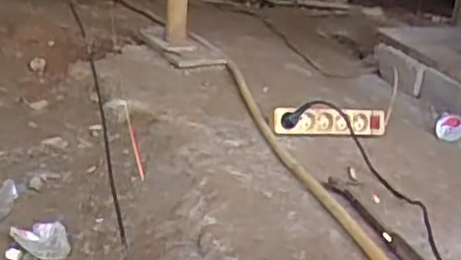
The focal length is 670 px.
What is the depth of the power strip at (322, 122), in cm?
147.7
